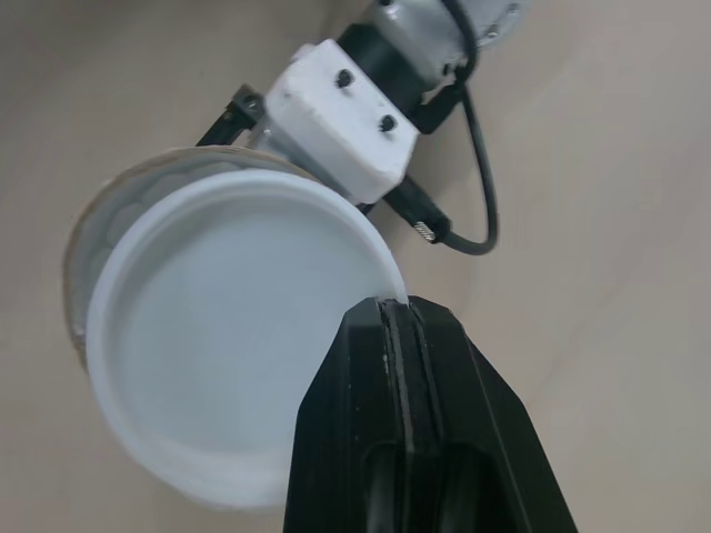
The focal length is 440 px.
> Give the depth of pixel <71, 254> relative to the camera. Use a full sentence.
In this image, the depth of pixel <71, 254> is roughly 92 millimetres.
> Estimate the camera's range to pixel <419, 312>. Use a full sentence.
In camera coordinates, pixel <419, 312> has a depth of 83 millimetres.
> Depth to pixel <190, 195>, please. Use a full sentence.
Pixel <190, 195> lies at roughly 87 millimetres from the camera.
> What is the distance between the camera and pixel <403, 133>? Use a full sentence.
Pixel <403, 133> has a depth from the camera of 156 millimetres.
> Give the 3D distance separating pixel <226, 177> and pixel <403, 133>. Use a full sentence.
The real-world distance between pixel <226, 177> and pixel <403, 133> is approximately 86 millimetres.
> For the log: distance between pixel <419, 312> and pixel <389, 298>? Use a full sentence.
Between pixel <419, 312> and pixel <389, 298>, the distance is 17 millimetres.
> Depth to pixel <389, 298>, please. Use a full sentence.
The depth of pixel <389, 298> is 99 millimetres.
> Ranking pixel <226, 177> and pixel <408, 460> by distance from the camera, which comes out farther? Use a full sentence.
In this photo, of pixel <226, 177> and pixel <408, 460>, the more distant one is pixel <226, 177>.
